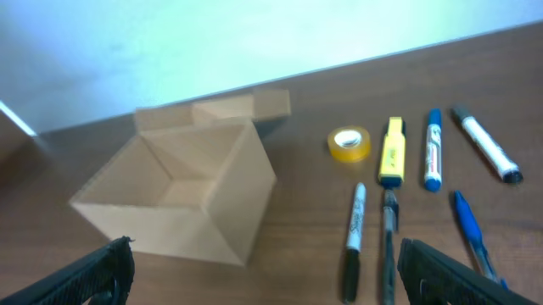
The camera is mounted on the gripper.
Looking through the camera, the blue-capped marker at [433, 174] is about 11.6 in away.
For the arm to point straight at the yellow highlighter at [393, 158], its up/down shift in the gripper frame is 2.9 in down.
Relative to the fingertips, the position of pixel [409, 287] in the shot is lower.
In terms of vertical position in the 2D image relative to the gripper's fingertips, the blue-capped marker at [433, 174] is further up.
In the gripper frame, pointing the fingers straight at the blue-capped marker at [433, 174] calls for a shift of 6.9 in to the right and 2.9 in down.
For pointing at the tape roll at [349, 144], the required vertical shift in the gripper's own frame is down.
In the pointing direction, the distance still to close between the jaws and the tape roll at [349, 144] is 11.0 in.
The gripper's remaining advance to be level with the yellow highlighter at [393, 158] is 9.0 in.
